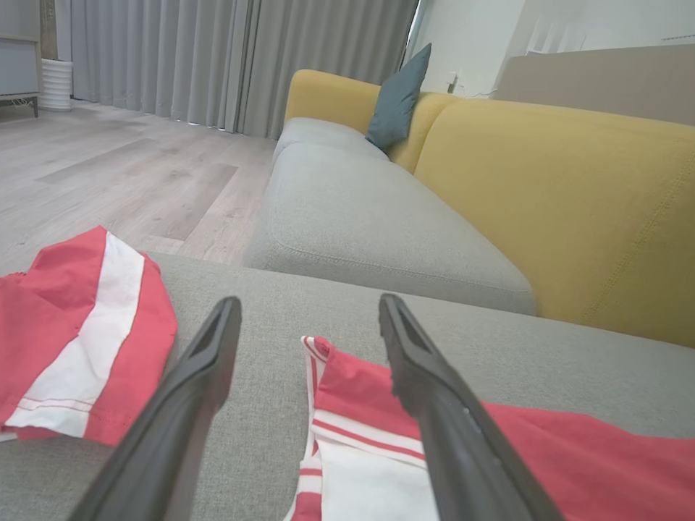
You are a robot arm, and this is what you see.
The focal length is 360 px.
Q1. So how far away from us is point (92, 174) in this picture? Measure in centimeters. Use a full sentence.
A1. The camera sees point (92, 174) at a depth of 153.8 cm.

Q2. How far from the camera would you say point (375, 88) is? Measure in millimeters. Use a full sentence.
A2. In camera coordinates, point (375, 88) has a depth of 2636 mm.

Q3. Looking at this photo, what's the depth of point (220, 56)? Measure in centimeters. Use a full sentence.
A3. In camera coordinates, point (220, 56) has a depth of 316.8 cm.

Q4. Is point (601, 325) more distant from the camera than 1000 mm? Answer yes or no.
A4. No.

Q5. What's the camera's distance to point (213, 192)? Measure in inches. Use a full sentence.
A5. In camera coordinates, point (213, 192) has a depth of 68.6 in.

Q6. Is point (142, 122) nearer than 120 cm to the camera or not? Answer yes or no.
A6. No.

